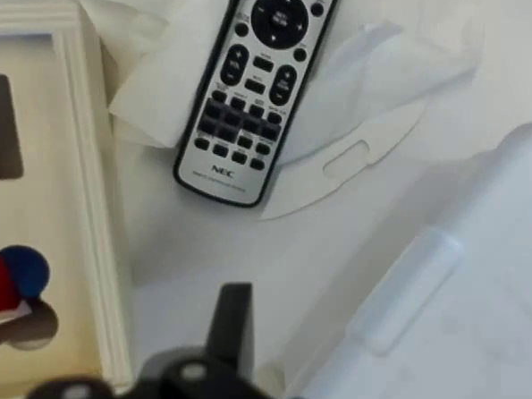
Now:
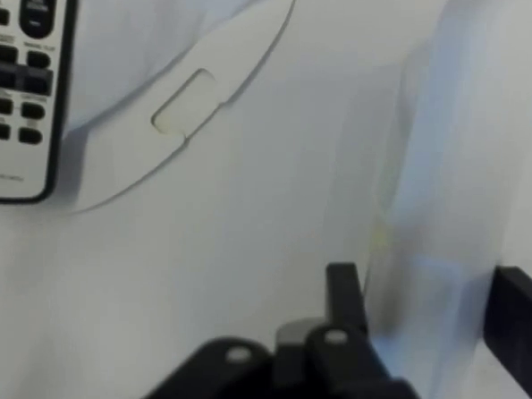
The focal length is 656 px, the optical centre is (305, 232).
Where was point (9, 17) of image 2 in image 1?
[264, 89]
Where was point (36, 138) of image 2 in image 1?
[260, 166]
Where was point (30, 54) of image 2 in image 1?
[270, 113]
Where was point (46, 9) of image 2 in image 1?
[287, 88]
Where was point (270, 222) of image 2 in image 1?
[381, 250]
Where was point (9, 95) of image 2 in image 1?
[251, 136]
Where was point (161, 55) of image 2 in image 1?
[341, 127]
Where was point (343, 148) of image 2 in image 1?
[438, 208]
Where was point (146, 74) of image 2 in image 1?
[329, 138]
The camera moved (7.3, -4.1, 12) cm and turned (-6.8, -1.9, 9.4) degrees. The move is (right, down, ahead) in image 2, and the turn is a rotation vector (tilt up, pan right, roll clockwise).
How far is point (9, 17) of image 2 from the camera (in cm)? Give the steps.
Match in image 1: (264, 89)
Lens distortion: small
With the camera's turn undone = (264, 89) rotated by (6.8, 1.9, -9.4) degrees = (255, 13)
Disparity in x = 255 − 9 = 246 px
Pixels from centre = 255 − 305 = -50 px
Depth = (focal length × move right − pixels from centre × move ahead) / disparity = (656 × 7.3 − (-50) × 12) / 246 = (4788.8 − (-600)) / 246 = 5388.8 / 246 = 21.9 cm
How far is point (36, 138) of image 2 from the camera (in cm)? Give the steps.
Match in image 1: (260, 166)
Lens distortion: small
With the camera's turn undone = (260, 166) rotated by (6.8, 1.9, -9.4) degrees = (264, 93)
Disparity in x = 264 − 36 = 228 px
Pixels from centre = 264 − 305 = -41 px
Depth = (focal length × move right − pixels from centre × move ahead) / disparity = (656 × 7.3 − (-41) × 12) / 228 = (4788.8 − (-492)) / 228 = 5280.8 / 228 = 23.2 cm
